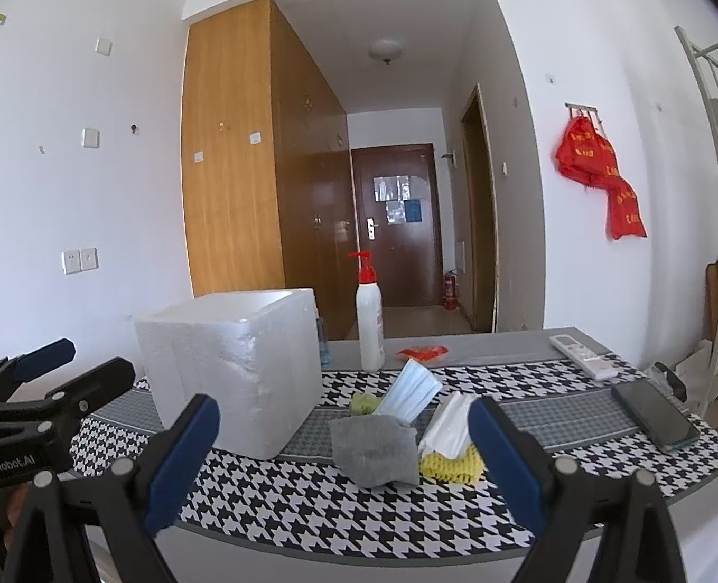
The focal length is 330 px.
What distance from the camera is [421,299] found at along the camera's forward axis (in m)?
4.039

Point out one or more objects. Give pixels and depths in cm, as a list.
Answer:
- houndstooth-patterned counter (343, 508): 24.0 cm
- knobbly yellow sponge (451, 466): 26.8 cm
- rough white foam box (232, 370): 29.0 cm
- white folded wad (448, 423): 30.8 cm
- green sponge (362, 403): 36.4 cm
- grey felt-like cloth (374, 450): 27.8 cm

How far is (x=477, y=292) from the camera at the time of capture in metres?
2.852

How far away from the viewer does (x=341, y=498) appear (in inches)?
9.91

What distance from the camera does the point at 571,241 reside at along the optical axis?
1257 millimetres

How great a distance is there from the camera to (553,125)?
116.7 centimetres

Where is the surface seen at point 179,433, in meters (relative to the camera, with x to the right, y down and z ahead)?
(-0.052, 0.041, 0.077)

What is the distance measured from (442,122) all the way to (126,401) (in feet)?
13.762

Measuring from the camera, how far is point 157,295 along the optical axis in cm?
138.3

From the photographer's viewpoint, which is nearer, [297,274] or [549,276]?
[549,276]

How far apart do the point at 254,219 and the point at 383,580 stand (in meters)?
1.611

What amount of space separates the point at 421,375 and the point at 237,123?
1.658 m

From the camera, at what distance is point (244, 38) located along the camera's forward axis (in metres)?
1.361

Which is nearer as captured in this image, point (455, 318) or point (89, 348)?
point (89, 348)

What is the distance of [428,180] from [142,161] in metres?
3.247

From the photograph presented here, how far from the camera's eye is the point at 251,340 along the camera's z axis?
28.6cm

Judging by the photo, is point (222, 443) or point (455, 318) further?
point (455, 318)

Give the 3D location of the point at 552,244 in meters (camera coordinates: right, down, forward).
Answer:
(0.881, -0.221, 1.277)
